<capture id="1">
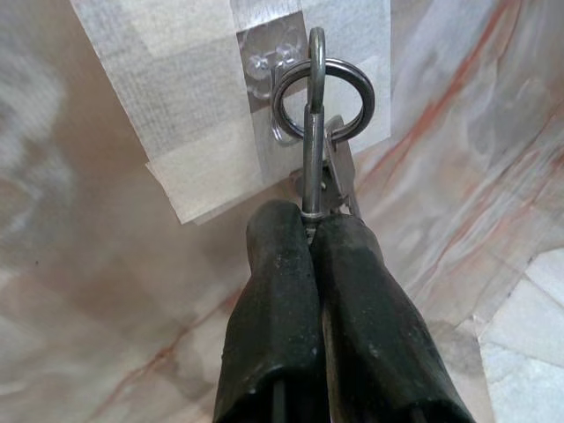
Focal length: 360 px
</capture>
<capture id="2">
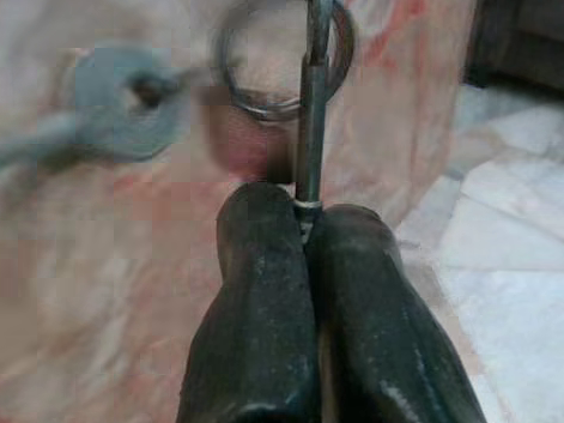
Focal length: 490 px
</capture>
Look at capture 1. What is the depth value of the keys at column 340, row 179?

That's 12.3 cm.

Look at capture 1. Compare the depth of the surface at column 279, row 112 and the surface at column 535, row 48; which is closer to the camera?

The surface at column 279, row 112, it seems.

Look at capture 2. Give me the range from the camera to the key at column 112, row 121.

Roughly 28.3 cm.

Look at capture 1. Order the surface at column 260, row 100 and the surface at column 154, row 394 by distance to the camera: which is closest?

The surface at column 260, row 100, by the look of it.

